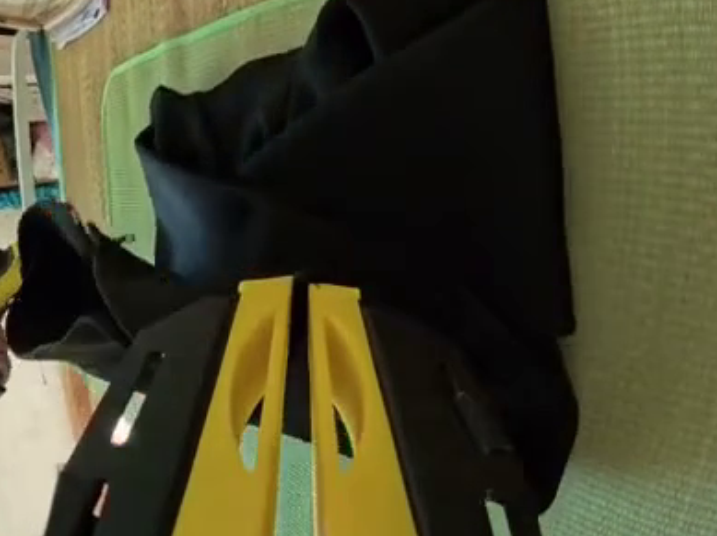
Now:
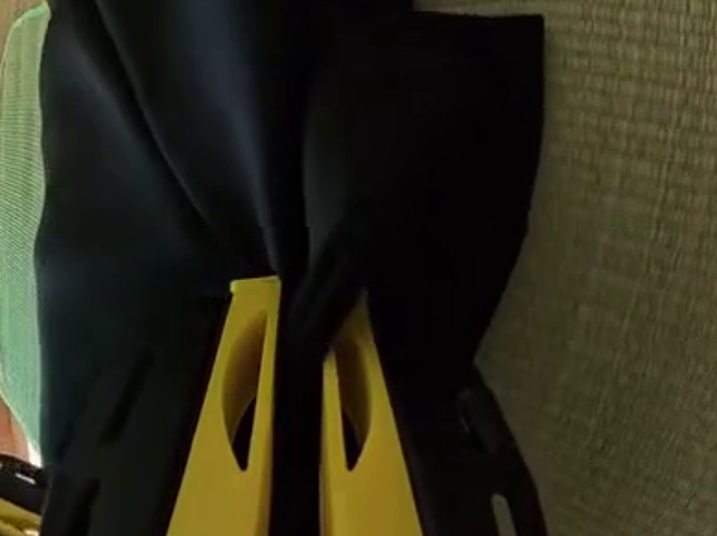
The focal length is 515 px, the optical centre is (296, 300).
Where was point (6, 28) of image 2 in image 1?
[101, 76]
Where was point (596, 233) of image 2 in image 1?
out of view
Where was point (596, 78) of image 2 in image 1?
out of view
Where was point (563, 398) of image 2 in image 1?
out of view
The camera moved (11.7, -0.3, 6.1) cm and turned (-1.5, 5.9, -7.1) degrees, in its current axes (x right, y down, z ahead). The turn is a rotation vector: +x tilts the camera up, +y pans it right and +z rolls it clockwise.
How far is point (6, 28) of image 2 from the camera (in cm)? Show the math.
In image 1: (101, 76)
Lens distortion: too large to triangulate
Depth by eye ≈ 74.5 cm
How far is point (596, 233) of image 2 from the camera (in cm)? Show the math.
In image 1: out of view, so can't triangulate
Depth by eye ≈ 17.9 cm
